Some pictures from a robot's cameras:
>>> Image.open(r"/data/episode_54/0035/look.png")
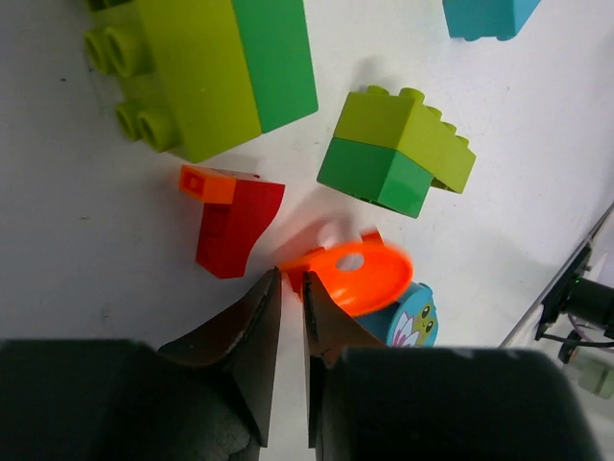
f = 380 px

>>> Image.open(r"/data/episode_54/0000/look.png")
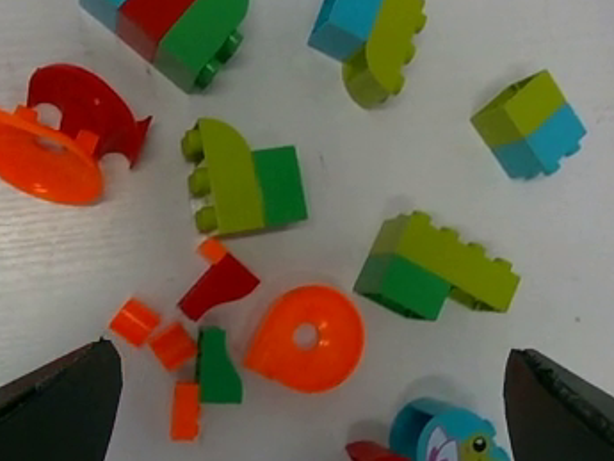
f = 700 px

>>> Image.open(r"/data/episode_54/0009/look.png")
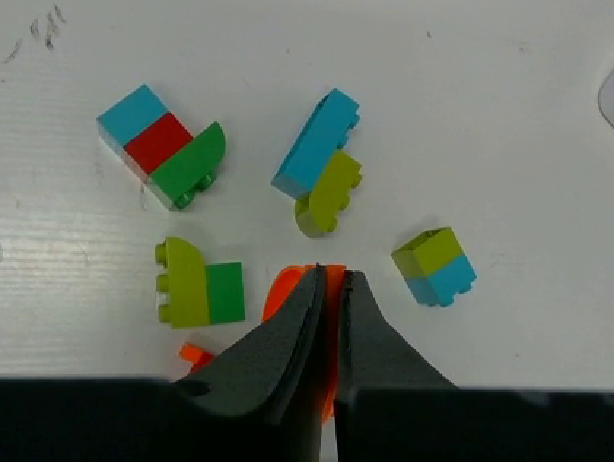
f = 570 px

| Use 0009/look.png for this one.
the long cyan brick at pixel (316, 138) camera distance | 334 millimeters. |
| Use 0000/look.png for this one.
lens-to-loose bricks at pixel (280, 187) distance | 292 millimeters. |
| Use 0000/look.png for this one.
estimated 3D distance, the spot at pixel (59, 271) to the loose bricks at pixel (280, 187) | 99 millimeters. |
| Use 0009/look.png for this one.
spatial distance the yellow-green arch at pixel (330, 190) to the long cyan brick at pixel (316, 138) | 32 millimeters. |
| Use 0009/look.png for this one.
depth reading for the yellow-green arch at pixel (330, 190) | 333 millimeters. |
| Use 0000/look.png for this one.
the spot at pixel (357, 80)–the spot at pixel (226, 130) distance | 72 millimeters. |
